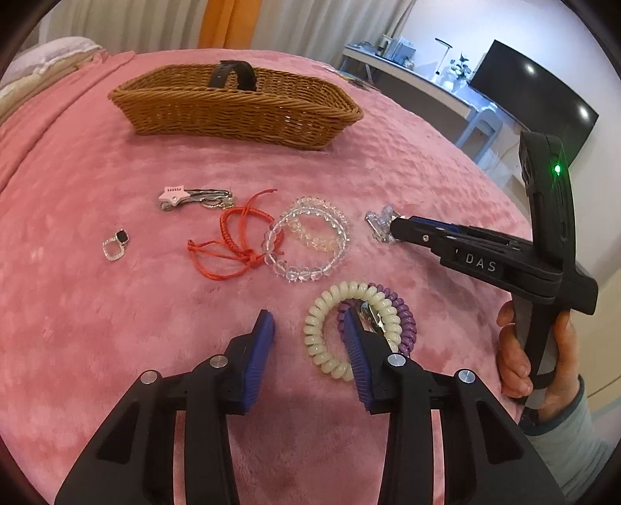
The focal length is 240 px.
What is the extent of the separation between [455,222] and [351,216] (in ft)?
0.537

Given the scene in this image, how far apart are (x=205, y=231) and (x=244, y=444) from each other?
0.127m

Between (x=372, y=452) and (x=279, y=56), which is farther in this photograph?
(x=279, y=56)

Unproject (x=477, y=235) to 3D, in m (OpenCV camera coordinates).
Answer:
(0.144, -0.019, 0.169)

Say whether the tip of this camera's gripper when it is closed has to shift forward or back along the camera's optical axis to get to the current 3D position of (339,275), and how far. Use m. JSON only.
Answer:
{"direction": "forward", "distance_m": 0.027}

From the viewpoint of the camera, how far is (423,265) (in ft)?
0.622

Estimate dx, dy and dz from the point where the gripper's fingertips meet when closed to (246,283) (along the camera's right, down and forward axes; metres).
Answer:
(-0.036, -0.020, 0.003)

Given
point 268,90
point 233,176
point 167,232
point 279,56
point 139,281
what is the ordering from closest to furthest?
point 139,281 < point 167,232 < point 233,176 < point 268,90 < point 279,56

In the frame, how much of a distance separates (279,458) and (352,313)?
0.081 m

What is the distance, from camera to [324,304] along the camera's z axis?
130 millimetres

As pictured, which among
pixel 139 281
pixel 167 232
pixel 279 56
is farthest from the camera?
pixel 279 56

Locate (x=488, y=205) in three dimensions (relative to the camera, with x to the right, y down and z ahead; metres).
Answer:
(0.353, -0.102, 0.370)

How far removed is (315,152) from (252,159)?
0.262ft

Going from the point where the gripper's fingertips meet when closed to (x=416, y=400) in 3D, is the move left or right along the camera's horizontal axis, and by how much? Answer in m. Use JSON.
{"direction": "right", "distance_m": 0.032}

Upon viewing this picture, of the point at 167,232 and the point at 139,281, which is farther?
the point at 167,232

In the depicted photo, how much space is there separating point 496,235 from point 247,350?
19.7cm

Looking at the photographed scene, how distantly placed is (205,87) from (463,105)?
1429mm

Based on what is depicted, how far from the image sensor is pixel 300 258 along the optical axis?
15.6 cm

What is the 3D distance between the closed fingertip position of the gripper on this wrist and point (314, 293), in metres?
0.019

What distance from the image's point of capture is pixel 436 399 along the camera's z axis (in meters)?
0.062

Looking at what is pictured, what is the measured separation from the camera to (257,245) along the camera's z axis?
153 mm

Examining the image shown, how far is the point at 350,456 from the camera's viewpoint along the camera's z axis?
0.088 metres

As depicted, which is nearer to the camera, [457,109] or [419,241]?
[419,241]

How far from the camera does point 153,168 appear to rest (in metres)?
0.169

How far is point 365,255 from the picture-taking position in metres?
0.176

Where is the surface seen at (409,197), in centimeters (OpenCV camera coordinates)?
(11.7, -7.0, 25.8)

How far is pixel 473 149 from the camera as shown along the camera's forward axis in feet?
4.411
